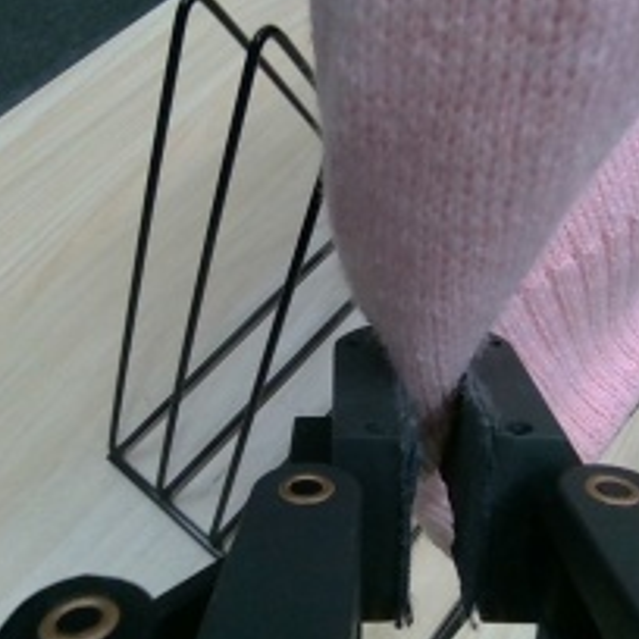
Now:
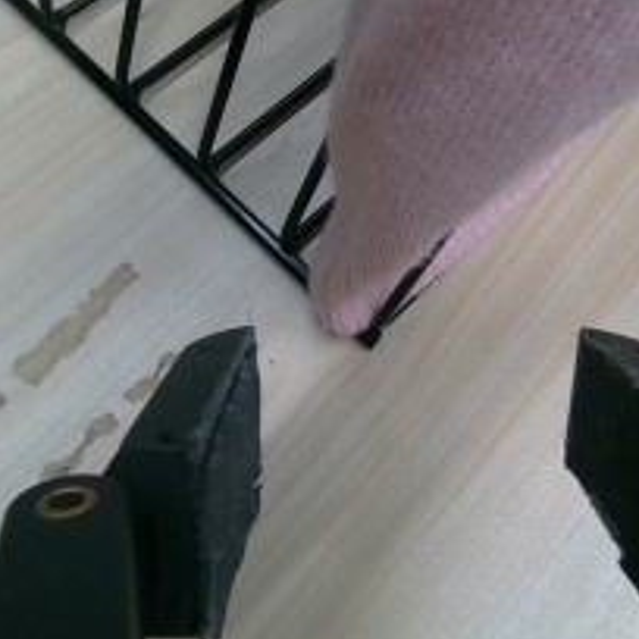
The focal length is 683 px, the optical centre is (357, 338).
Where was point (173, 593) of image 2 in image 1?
on the gripper
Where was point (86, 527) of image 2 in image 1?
on the gripper
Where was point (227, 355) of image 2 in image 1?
on the gripper
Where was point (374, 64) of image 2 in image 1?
moved
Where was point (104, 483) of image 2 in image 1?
on the gripper
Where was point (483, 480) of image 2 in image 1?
out of view
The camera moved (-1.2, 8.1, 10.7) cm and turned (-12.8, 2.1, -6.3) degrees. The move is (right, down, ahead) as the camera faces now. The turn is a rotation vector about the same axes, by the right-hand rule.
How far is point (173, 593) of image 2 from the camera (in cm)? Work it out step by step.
Match in image 1: it moves with the camera, so can't triangulate
Depth by eye ≈ 7.5 cm
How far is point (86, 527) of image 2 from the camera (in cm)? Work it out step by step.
Match in image 1: it moves with the camera, so can't triangulate
Depth by eye ≈ 6.5 cm
